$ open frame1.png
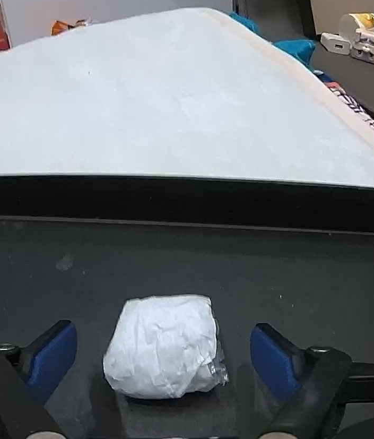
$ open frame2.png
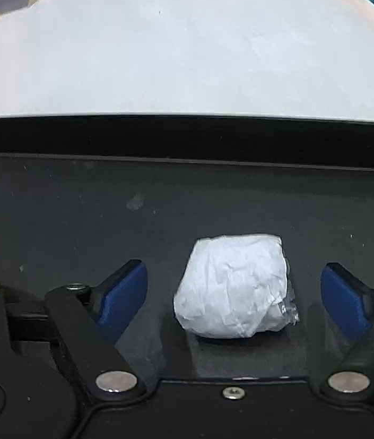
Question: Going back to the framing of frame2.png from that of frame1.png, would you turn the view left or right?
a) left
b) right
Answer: a

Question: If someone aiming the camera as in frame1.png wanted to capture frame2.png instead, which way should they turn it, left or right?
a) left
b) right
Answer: a

